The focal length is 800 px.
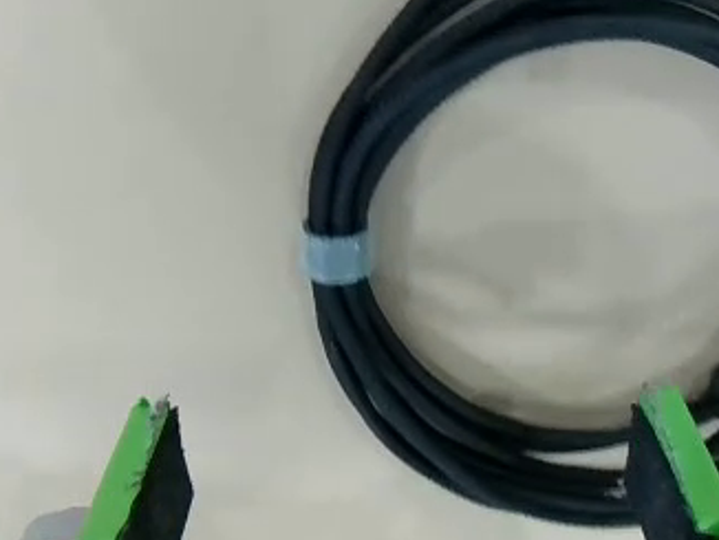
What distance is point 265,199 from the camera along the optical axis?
189 millimetres

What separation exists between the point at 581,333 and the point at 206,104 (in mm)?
107

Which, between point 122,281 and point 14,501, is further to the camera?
point 14,501

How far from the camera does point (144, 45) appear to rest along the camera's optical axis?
6.92 inches

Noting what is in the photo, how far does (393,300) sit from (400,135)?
4.6 centimetres

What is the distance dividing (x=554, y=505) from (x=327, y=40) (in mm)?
127

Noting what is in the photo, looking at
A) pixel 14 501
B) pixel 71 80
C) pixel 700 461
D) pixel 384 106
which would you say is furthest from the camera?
pixel 14 501

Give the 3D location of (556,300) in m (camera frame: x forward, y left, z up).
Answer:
(0.190, -0.048, -0.008)

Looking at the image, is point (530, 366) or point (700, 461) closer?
point (700, 461)

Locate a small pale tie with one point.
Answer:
(334, 258)

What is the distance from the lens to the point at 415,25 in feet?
0.518

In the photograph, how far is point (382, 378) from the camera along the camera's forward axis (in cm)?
19.2

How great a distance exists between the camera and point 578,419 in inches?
8.08

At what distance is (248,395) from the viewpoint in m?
0.216

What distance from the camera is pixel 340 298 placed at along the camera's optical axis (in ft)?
0.603

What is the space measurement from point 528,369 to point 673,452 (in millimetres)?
85

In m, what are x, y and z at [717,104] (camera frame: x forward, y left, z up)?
(0.163, -0.080, 0.036)

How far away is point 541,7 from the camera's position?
153 mm
